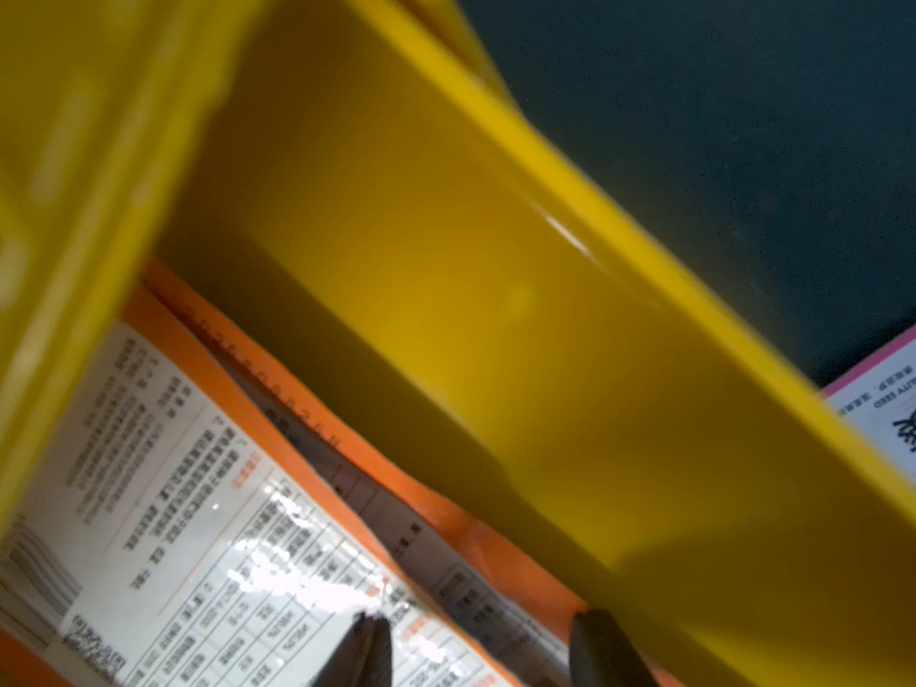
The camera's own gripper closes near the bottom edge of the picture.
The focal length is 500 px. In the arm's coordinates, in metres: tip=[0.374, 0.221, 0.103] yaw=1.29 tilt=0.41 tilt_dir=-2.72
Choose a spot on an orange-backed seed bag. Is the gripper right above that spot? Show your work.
Orange-backed seed bag: at (487, 584)
Spot straight below the gripper: (503, 636)
Error right in the image: about -0.004 m
Error up in the image: about 0.009 m
Image right, in the arm's axes = (cos(yaw), sin(yaw)) = (cos(1.29), sin(1.29)) = (0.277, 0.961)
Image up, in the arm's axes = (-sin(yaw), cos(yaw)) = (-0.961, 0.277)
Move = error right * image right + error up * image up = -0.004 * (0.277, 0.961) + 0.009 * (-0.961, 0.277) = (-0.010, -0.001) m
New position = tip + move = (0.374, 0.221) + (-0.010, -0.001) = (0.364, 0.220) m
Length of the move = sqrt((-0.010)^2 + (-0.001)^2) = 0.010 m
Lined up (within 0.02 m)? 0.010 < 0.02, so yes
